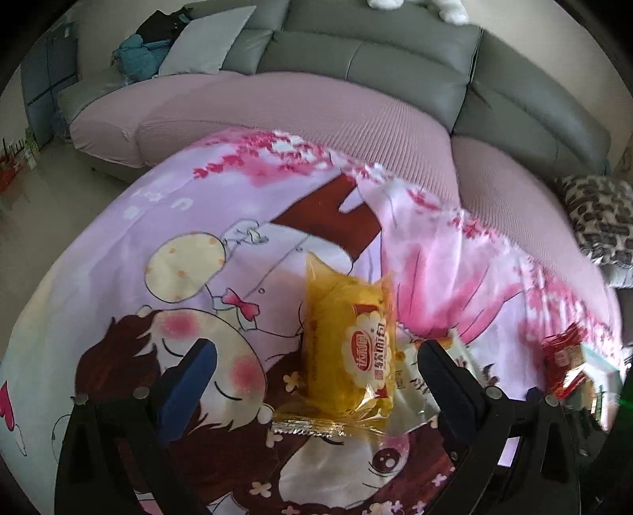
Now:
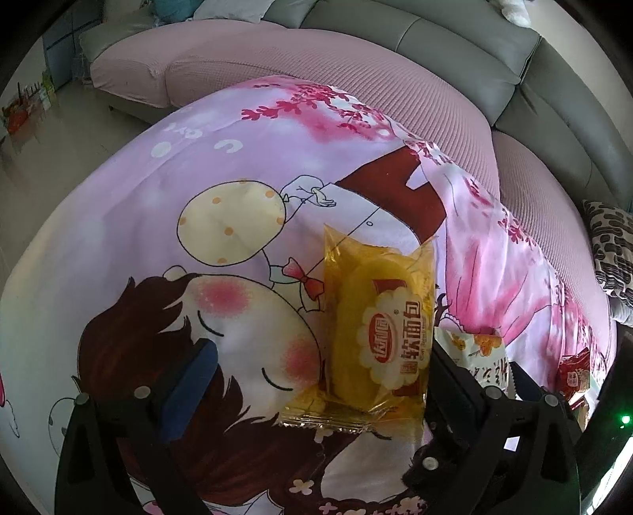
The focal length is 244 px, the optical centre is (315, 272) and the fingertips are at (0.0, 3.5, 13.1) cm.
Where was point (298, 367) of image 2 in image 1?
[244, 379]
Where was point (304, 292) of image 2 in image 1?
[241, 315]
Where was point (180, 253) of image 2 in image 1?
[148, 295]
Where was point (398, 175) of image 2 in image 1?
[331, 202]
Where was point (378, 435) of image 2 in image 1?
[327, 440]
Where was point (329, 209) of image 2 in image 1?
[262, 244]
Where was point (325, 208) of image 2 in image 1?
[258, 244]
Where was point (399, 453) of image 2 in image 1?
[354, 458]
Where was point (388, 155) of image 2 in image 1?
[323, 186]
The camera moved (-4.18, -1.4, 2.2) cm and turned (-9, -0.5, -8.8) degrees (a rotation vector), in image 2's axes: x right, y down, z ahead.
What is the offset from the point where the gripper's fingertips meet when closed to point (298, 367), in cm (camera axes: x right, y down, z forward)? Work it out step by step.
In image 1: (244, 379)
Lens distortion: too large to triangulate
Depth by eye ~ 12.1 cm
Right of the camera ~ -0.9 cm
Down from the camera ~ 5.0 cm
From the fingertips = (right, down, depth) - fingertips = (-0.9, 5.0, 12.1) - (0.0, 3.5, 13.1) = (-0.9, 1.5, -1.0) cm
Between the fingers? maybe
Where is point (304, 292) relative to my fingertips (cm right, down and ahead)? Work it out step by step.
In image 1: (241, 315)
Lens distortion: small
With the camera's turn undone = (241, 315) rotated by (9, 0.5, 8.8) degrees = (241, 265)
Parallax in x = 241 - 304 = -63 px
Pixels from centre = 241 - 315 = -74 px
Depth = (focal length * move right - pixels from centre * move ahead) / parallax = (244 * (-4.18) - (-74) * 2.2) / (-63) = (-1019.92 - (-162.8)) / (-63) = -857.12 / (-63) = 13.6 cm
Right of the camera = (x - centre x) * depth / focal length = (304 - 315) * 13.6 / 244 = -0.6 cm
Down from the camera = (y - centre y) * depth / focal length = (292 - 272) * 13.6 / 244 = 1.1 cm
From the fingertips = (right, down, depth) - fingertips = (-0.6, 1.1, 13.6) - (0.0, 3.5, 13.1) = (-0.6, -2.4, 0.5) cm
Between the fingers? no
